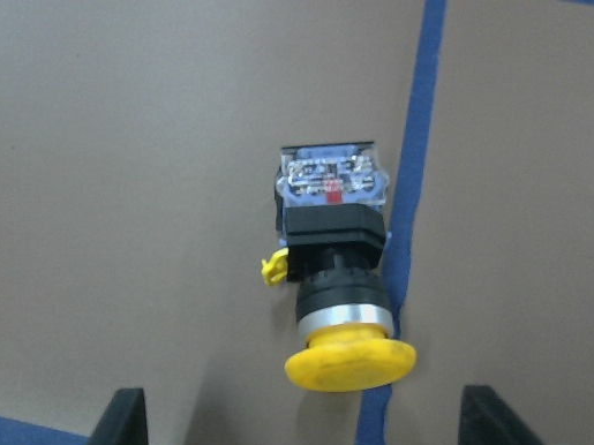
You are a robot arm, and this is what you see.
Depth aside, aligning with the yellow cap at (352, 356) needs a move of 13 mm to the right and 18 mm up.
